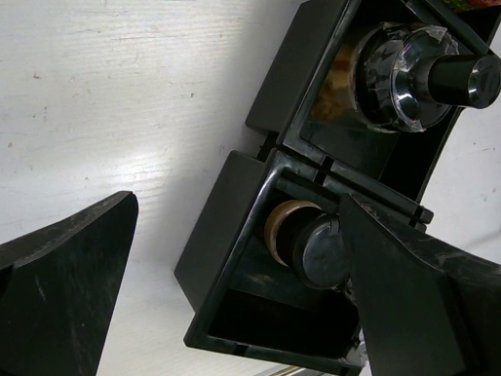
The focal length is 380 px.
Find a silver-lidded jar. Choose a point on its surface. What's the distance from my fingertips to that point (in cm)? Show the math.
Where the fingertips would meet: pixel (236, 201), depth ≈ 14.9 cm
Silver-lidded jar: pixel (397, 77), depth ≈ 19.4 cm
Ahead = object depth - fingertip depth = 19.4 - 14.9 = 4.5 cm
Right of the fingertips ≈ 8.0 cm
Down from the fingertips ≈ -5.8 cm
Distance = sqrt(ahead^2 + right^2 + down^2) = sqrt(4.5^2 + 8.0^2 + (-5.8)^2) = 10.9 cm
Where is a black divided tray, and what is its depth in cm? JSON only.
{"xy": [255, 311], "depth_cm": 28.0}
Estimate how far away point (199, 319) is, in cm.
20.9
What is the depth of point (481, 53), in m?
0.264
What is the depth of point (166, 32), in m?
0.249
